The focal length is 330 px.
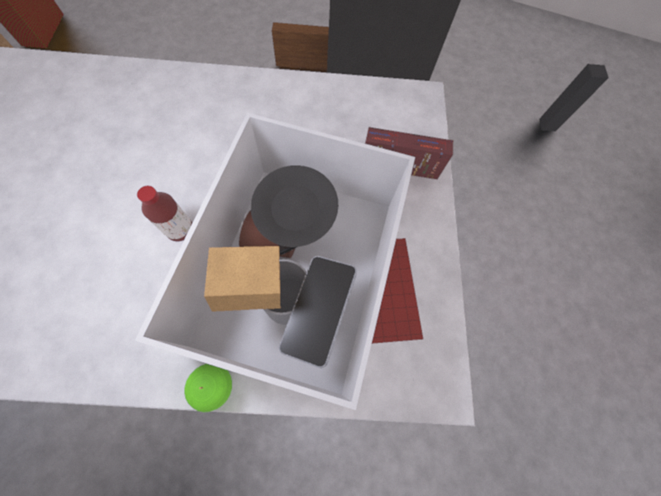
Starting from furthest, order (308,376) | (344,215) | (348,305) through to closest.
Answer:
(344,215)
(348,305)
(308,376)

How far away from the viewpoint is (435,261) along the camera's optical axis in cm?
67.2

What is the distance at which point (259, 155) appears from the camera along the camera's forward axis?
66.9 centimetres

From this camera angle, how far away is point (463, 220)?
1772mm

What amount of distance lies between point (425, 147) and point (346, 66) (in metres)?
1.385

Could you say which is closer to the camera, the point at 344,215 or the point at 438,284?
the point at 438,284

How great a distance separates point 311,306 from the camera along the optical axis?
49.7 centimetres

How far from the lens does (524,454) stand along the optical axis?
1.386 meters

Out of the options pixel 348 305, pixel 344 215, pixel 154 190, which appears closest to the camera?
pixel 154 190

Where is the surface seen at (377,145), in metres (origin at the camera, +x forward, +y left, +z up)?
(0.669, -0.095, 0.208)

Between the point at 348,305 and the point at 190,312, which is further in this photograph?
the point at 348,305

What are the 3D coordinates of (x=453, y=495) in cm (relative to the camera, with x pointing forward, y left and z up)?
(132.2, -49.3, -99.5)

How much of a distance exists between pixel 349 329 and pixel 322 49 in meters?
1.922

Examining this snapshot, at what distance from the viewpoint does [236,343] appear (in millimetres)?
594

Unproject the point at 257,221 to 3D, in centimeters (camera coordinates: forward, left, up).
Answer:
(55.1, 12.3, 4.4)

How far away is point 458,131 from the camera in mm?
1989

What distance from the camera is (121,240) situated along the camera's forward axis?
657 mm

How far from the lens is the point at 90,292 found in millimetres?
618

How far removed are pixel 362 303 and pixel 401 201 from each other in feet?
0.712

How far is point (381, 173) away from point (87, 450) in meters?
1.599

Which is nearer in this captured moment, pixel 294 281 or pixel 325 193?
pixel 325 193

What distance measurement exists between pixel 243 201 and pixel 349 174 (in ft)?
0.710

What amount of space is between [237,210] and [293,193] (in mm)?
132
